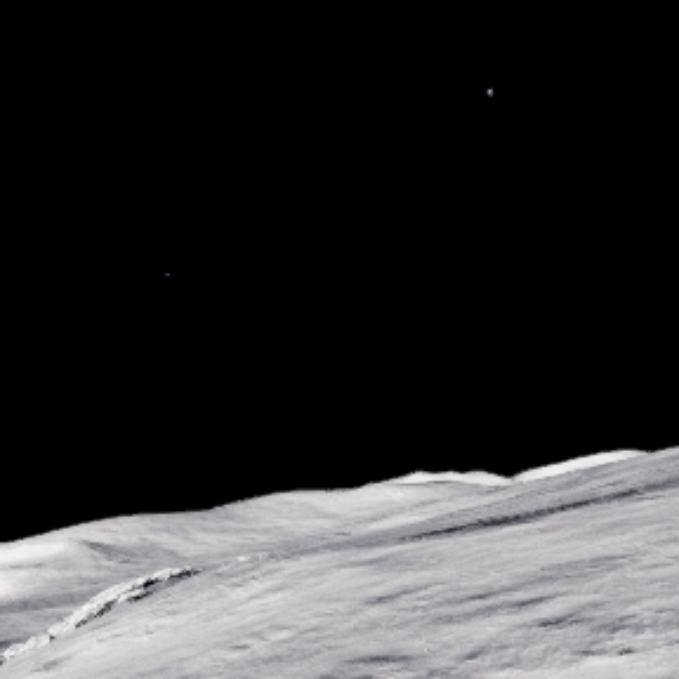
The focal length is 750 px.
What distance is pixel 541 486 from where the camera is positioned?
35987 mm

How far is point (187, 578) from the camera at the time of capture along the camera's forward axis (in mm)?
22125

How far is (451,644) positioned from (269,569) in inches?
354

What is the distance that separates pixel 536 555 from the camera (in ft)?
45.4

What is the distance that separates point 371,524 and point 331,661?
2736cm

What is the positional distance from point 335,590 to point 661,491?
765 cm

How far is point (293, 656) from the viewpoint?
1156cm

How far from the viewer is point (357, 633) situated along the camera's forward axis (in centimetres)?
1193

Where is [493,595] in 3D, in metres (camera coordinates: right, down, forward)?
(2.30, 4.11, 11.91)

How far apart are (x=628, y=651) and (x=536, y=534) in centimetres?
726

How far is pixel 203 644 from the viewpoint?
45.1 feet

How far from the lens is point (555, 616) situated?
10.2 meters

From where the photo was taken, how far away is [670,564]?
37.8 feet

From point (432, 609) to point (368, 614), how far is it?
123 centimetres

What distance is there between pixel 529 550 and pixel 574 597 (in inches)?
140

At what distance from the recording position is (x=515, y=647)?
30.7 feet

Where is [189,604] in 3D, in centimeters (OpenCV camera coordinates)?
(-374, 671, 1766)

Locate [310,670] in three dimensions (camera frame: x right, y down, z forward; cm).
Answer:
(-46, 487, 1047)
